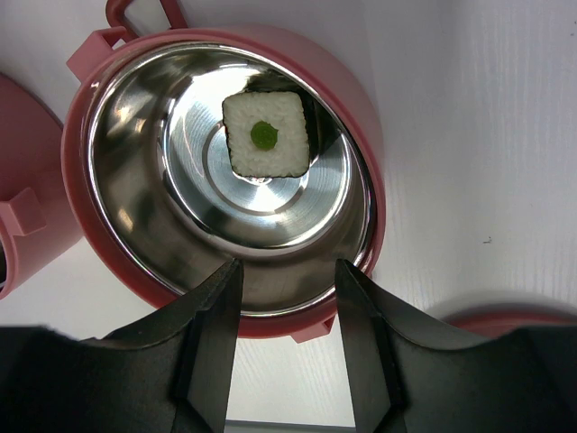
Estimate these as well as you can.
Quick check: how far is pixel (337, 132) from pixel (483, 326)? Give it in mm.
My estimate is 150 mm.
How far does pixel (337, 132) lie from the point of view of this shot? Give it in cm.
About 18.0 cm from the camera.
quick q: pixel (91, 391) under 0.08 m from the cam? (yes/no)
Yes
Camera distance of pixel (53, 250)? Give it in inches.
Pixel (53, 250) sits about 8.9 in away.
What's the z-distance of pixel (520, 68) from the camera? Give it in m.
Looks like 0.156 m.
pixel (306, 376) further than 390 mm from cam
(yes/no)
No
